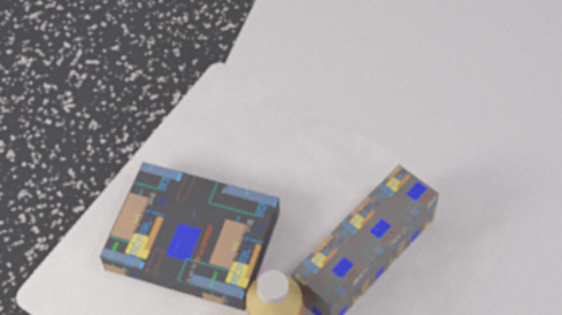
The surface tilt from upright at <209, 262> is 90 deg.
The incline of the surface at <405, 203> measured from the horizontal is 0 deg.
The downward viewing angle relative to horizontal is 59 deg.
